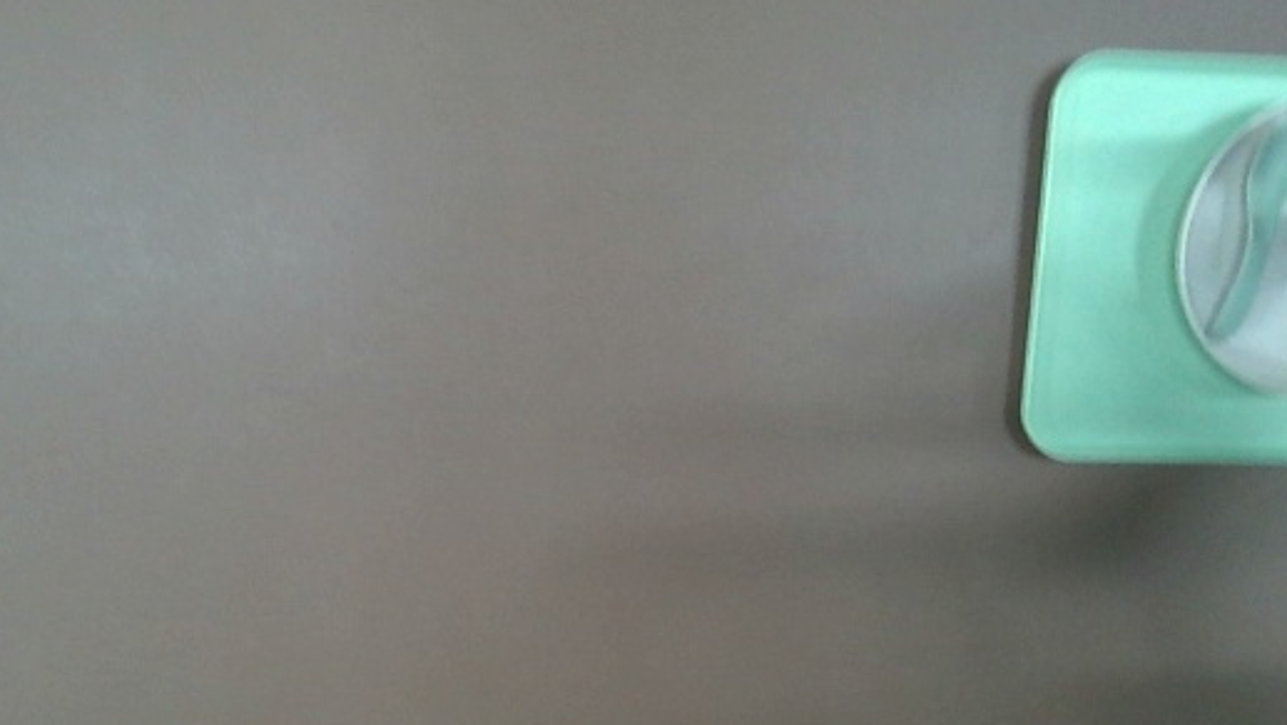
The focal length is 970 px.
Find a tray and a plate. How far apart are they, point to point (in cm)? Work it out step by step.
Tray: at (1111, 335), depth ≈ 65.2 cm
Plate: at (1235, 210), depth ≈ 63.0 cm
Offset across the image ≈ 10.5 cm
Depth offset = 65.2 − 63.0 = 2.2 cm
Straight-line distance = √(offset across the image² + depth offset²) = √(10.5² + 2.2²) = 10.7 cm
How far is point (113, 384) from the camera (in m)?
0.622
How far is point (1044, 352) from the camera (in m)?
0.651
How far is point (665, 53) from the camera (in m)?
0.614
